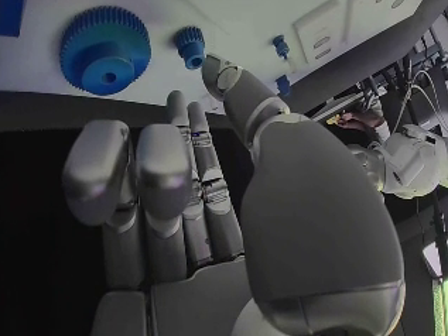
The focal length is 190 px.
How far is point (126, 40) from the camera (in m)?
0.096
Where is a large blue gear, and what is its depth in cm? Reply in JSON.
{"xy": [105, 48], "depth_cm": 8.7}
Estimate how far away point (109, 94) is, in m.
0.112
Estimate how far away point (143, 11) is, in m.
0.097
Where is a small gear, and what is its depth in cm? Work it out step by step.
Location: (190, 43)
Edges: (178, 53), (205, 42)
Size in the image = sqrt((205 - 178)^2 + (53 - 42)^2) = 29 px
Real size ≈ 2.1 cm
Distance from the camera = focal length * real size / size in the image = 190 * 2.1 / 29 = 13.8 cm
